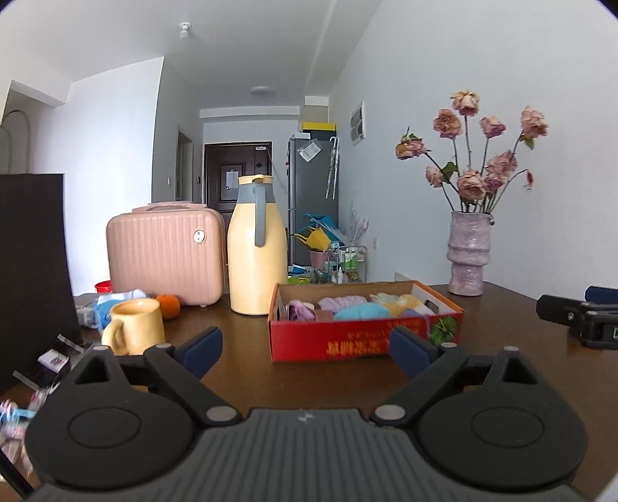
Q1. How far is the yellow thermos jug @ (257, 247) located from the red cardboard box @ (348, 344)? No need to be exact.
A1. 1 foot.

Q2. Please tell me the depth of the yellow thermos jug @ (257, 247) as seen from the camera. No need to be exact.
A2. 2 feet.

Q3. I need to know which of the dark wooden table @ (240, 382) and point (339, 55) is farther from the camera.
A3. Point (339, 55).

